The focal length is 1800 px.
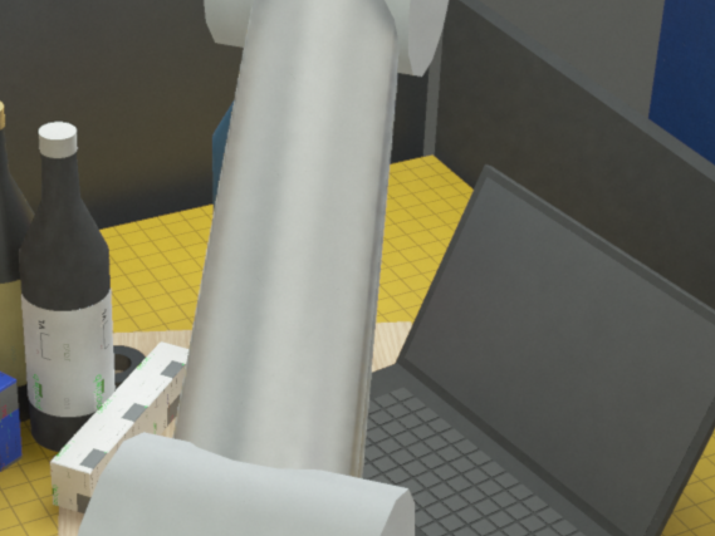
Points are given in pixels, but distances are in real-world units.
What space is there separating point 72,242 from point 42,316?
0.074m

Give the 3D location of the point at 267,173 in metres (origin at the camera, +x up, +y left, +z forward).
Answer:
(0.040, 0.039, 0.768)

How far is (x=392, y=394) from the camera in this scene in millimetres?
1666

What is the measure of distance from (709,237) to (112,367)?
1.850 ft

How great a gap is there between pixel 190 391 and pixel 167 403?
92.1cm

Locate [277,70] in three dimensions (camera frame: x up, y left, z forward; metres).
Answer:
(0.089, 0.036, 0.814)

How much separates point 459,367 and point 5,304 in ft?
1.357

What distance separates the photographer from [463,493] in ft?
5.073

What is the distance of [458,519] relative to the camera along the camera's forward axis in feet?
4.979

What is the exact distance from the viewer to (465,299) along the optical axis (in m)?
1.659

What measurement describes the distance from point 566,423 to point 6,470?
488 mm

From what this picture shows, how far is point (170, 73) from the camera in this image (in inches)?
75.55

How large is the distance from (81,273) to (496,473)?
1.313ft

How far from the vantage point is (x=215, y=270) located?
747 millimetres

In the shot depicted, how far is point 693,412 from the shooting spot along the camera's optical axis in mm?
1465

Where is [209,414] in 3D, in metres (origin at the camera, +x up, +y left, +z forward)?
(-0.056, 0.057, 0.687)

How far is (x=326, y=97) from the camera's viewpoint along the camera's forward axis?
0.798 m

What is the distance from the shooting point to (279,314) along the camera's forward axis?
0.714 metres
